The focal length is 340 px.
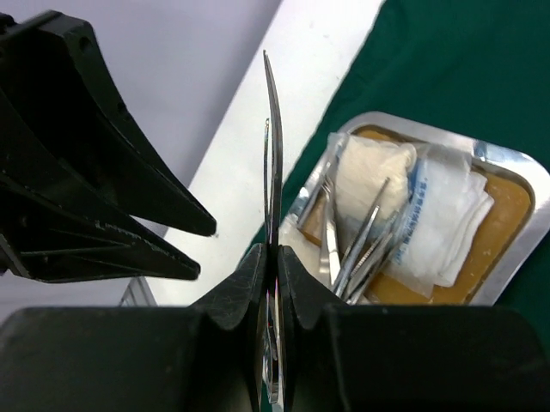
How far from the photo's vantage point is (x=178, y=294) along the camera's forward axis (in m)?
0.483

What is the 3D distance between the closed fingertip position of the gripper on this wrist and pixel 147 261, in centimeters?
6.4

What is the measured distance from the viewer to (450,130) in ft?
0.845

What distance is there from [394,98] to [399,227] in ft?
0.405

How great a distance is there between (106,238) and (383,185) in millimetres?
196

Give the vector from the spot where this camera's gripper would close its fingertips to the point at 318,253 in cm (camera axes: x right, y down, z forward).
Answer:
(4.3, 2.5, 15.5)

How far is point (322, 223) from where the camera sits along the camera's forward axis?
313 mm

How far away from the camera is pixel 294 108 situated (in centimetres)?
41.0

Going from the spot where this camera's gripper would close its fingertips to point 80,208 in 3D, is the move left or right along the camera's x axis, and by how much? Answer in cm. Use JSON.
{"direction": "left", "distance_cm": 7.7}

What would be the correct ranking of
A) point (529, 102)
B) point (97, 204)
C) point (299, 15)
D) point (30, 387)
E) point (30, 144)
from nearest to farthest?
point (30, 387), point (30, 144), point (97, 204), point (529, 102), point (299, 15)

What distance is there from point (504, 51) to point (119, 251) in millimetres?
292

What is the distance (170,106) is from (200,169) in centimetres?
10.5

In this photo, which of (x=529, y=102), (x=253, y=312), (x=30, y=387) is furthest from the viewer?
(x=529, y=102)

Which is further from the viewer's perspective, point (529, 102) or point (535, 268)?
point (529, 102)

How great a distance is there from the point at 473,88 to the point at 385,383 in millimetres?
286

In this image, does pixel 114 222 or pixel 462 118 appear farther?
pixel 462 118

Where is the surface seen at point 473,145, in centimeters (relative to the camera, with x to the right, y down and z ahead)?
(13.9, -4.1, 23.2)

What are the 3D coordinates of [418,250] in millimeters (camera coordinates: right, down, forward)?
(102, 32, 237)

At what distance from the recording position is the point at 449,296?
22.4 centimetres

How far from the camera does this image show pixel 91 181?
0.183 m

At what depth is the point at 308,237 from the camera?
1.059 ft

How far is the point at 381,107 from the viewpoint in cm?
30.5

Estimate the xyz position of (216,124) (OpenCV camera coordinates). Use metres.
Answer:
(-0.094, -0.134, 0.566)

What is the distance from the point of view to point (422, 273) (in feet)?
0.759

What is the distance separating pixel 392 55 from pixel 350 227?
16.9 cm

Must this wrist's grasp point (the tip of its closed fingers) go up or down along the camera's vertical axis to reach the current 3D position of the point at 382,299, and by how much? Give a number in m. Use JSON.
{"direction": "down", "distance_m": 0.054}

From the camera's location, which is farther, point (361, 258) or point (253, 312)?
point (361, 258)
